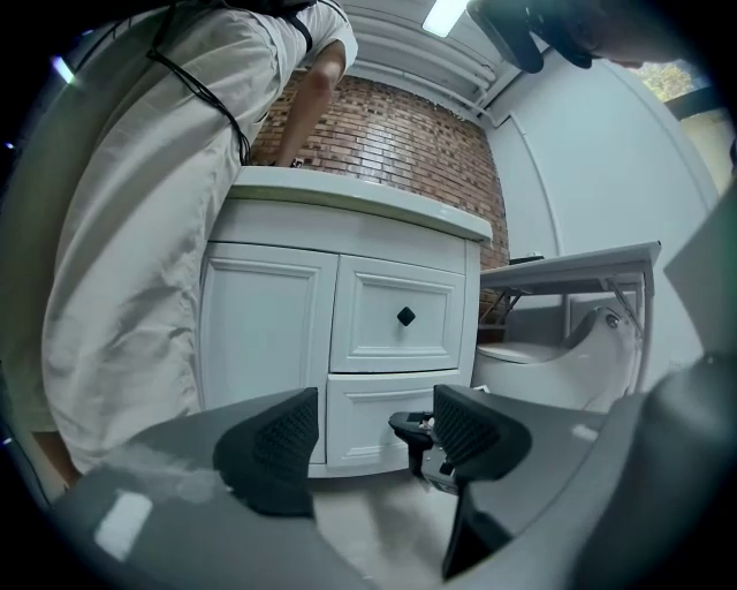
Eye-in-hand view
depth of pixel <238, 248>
about 26.6 centimeters
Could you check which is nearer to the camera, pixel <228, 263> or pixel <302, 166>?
pixel <228, 263>
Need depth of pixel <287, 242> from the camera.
about 28.9 centimeters
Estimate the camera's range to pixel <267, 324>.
about 27.8 centimeters
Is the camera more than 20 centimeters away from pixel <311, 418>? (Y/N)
N
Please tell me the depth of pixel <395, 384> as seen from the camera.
about 31.8 centimeters
